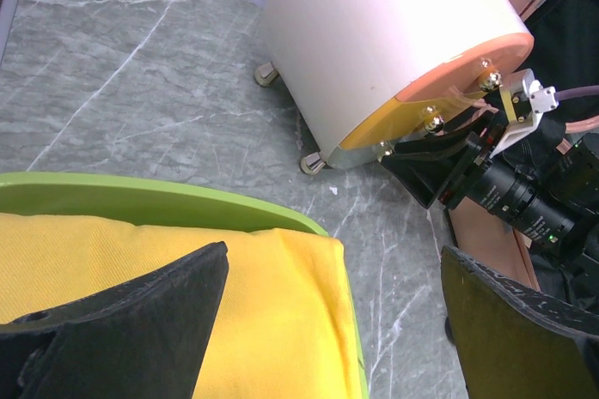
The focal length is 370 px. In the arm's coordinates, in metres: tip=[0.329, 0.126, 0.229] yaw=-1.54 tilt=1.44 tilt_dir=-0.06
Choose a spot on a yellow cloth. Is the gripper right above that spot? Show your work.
Yellow cloth: pixel (280, 358)
Spot straight below the gripper: (187, 336)
Gap right in the picture ≈ 0.047 m
Gap up in the picture ≈ -0.021 m
Picture right, in the arm's axes = (cos(yaw), sin(yaw)) = (cos(-1.54), sin(-1.54)) = (0.031, -1.000)
Picture up, in the arm's axes = (-sin(yaw), cos(yaw)) = (1.000, 0.031)
Move = gap right · picture right + gap up · picture up = 0.047 · (0.031, -1.000) + (-0.021) · (1.000, 0.031) = (-0.020, -0.048) m
New position = tip + move = (0.329, 0.126) + (-0.020, -0.048) = (0.309, 0.078) m
Distance to move = √((-0.020)² + (-0.048)²) = 0.052 m
Lined up (within 0.02 m)? 0.052 ≥ 0.02, so no
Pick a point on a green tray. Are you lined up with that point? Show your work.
Green tray: pixel (134, 201)
Spot straight below the gripper: (187, 336)
Gap right in the picture ≈ -0.070 m
Gap up in the picture ≈ 0.066 m
Picture right, in the arm's axes = (cos(yaw), sin(yaw)) = (cos(-1.54), sin(-1.54)) = (0.031, -1.000)
Picture up, in the arm's axes = (-sin(yaw), cos(yaw)) = (1.000, 0.031)
Move = gap right · picture right + gap up · picture up = -0.070 · (0.031, -1.000) + 0.066 · (1.000, 0.031) = (0.064, 0.072) m
New position = tip + move = (0.329, 0.126) + (0.064, 0.072) = (0.393, 0.198) m
Distance to move = √(0.064² + 0.072²) = 0.096 m
Lined up (within 0.02 m)? 0.096 ≥ 0.02, so no
